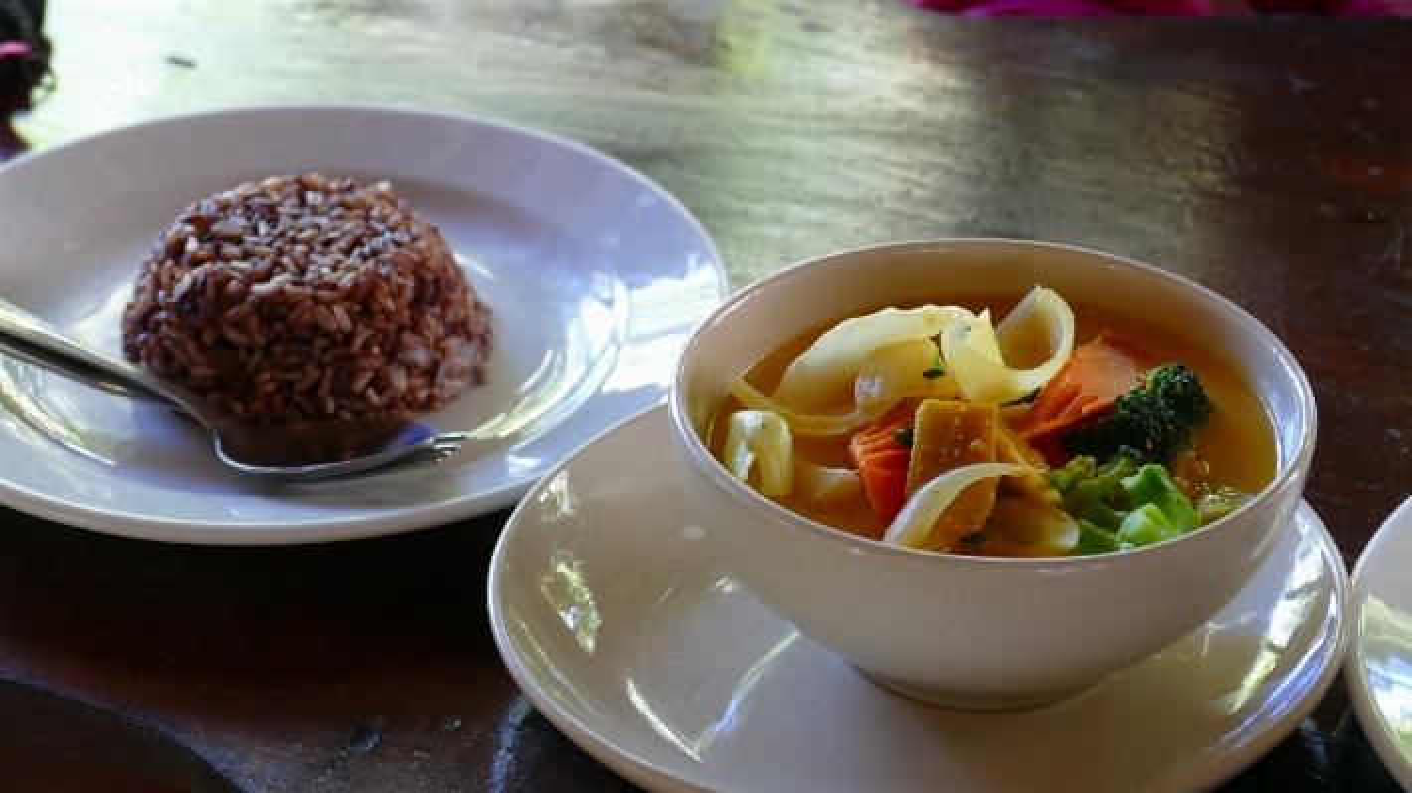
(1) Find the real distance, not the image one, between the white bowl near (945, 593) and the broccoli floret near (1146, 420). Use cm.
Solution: 7.6 centimetres.
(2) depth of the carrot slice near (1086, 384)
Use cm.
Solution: 52.0 centimetres.
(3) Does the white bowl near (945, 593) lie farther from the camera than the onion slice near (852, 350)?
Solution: No.
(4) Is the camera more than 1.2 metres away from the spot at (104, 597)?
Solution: No.
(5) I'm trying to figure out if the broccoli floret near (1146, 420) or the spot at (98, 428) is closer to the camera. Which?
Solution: The broccoli floret near (1146, 420).
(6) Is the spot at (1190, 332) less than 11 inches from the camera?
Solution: No.
